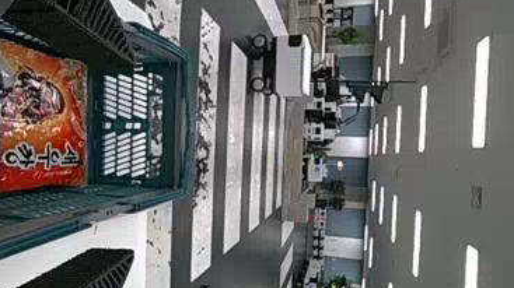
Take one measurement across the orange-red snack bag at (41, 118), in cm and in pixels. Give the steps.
True size ≈ 15.2 cm
Edge pixels: (41, 52), (41, 186)
Size in the image = 186 − 52 = 134 px
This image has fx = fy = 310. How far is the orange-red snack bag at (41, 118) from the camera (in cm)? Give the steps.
Depth = focal length × true size ÷ size in the image = 310 × 15.2 ÷ 134 = 35.2 cm
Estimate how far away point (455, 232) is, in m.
4.004
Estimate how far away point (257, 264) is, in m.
4.621
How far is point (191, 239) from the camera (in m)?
2.474
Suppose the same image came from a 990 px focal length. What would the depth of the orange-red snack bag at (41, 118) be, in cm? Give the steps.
Depth = focal length × true size ÷ size in the image = 990 × 15.2 ÷ 134 = 112.3 cm
